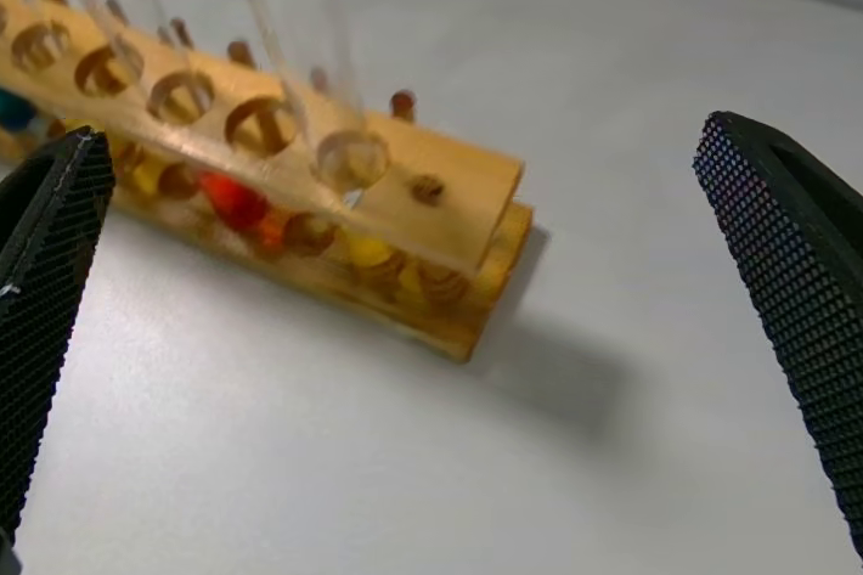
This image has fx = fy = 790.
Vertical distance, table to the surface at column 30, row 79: 3.4 inches.
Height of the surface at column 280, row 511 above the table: 0.0 inches.
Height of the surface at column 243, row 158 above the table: 3.4 inches.
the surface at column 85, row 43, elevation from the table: 3.5 inches.
